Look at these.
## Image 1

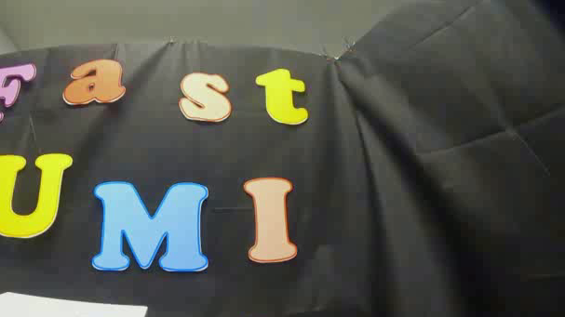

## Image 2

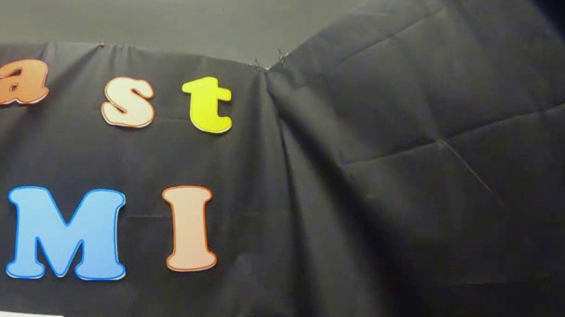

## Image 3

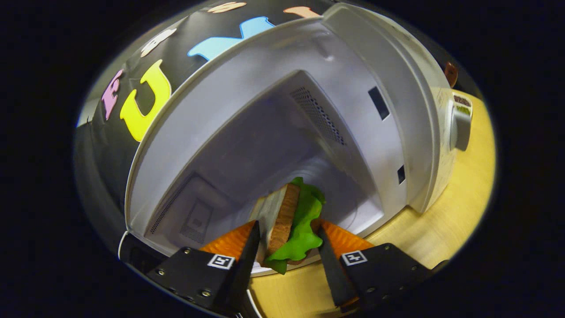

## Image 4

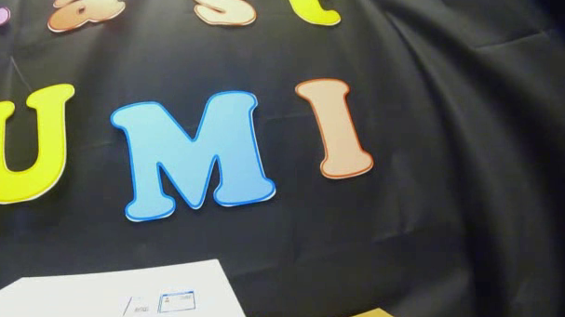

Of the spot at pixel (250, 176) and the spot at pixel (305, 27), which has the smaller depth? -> The spot at pixel (250, 176).
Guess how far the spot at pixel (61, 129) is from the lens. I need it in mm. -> 553 millimeters.
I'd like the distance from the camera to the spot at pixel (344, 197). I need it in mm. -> 749 millimeters.
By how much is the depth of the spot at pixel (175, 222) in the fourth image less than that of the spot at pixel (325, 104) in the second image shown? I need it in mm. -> 441 millimeters.
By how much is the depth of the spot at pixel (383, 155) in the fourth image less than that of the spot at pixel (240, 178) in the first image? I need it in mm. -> 141 millimeters.
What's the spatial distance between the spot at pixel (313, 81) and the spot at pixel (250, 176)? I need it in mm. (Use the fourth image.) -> 358 millimeters.
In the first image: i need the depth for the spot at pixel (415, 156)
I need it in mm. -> 877 millimeters.
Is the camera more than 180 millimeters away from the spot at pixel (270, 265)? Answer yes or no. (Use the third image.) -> No.
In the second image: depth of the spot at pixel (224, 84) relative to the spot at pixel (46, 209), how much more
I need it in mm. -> 618 millimeters.
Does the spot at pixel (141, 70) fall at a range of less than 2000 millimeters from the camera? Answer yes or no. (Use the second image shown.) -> Yes.
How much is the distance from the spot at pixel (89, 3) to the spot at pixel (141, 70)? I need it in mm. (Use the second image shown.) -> 1378 millimeters.
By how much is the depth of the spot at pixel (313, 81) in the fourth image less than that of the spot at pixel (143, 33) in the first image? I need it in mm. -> 1388 millimeters.
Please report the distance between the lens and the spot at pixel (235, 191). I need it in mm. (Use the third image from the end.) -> 1009 millimeters.
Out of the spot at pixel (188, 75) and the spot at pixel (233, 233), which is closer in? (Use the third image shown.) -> The spot at pixel (233, 233).
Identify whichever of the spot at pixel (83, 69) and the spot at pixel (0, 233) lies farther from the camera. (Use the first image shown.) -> The spot at pixel (83, 69).
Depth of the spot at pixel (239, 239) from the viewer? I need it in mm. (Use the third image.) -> 93 millimeters.
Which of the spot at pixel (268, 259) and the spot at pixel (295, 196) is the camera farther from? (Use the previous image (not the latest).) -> The spot at pixel (295, 196).
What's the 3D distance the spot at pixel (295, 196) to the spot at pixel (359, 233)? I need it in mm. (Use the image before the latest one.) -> 101 millimeters.
